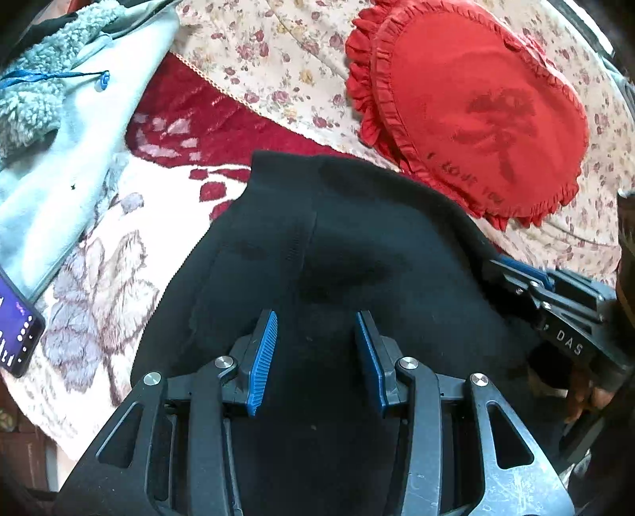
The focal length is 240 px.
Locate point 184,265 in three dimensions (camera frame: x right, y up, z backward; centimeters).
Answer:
(-7.4, -0.3, -12.6)

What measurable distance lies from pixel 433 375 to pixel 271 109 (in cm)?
36.8

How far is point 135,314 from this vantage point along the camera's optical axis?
4.49 inches

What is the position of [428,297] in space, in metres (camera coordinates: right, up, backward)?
(0.070, -0.023, -0.139)

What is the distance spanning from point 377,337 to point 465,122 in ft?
0.905

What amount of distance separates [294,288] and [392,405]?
3.17 inches

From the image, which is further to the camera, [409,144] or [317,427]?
[409,144]

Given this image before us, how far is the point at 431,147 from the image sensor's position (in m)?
0.260

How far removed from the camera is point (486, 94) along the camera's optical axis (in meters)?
0.182

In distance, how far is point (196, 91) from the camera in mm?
216

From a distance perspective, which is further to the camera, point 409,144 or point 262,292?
point 409,144

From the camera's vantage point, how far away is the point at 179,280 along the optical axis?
0.122 meters

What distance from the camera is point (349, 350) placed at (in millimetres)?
118

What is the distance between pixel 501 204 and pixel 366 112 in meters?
0.240

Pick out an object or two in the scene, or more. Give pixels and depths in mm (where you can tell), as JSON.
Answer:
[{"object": "black pants", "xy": [337, 246], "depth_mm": 145}, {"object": "pale blue fleece garment", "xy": [67, 118]}, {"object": "red heart-shaped cushion", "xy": [472, 106], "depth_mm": 200}]

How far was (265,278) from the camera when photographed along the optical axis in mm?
130

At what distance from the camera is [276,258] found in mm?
136

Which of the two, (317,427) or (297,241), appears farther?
(297,241)
